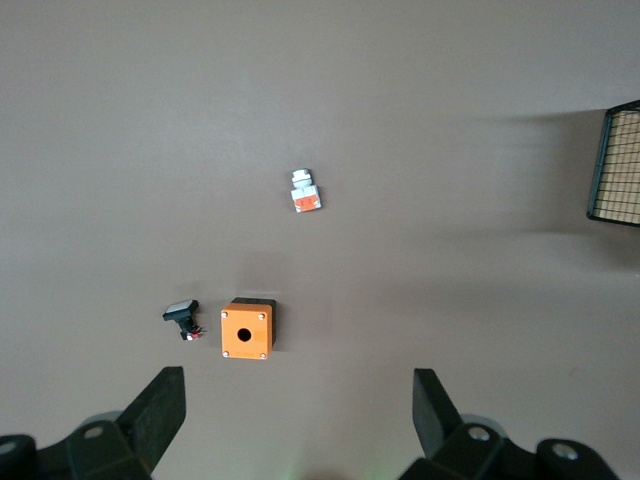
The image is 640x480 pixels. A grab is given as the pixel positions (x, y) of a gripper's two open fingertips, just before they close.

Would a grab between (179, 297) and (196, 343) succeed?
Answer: Yes

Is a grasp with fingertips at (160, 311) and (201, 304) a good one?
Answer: Yes

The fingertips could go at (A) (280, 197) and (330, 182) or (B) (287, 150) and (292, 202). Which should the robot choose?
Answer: A

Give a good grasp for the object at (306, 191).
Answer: [[288, 194], [323, 184]]

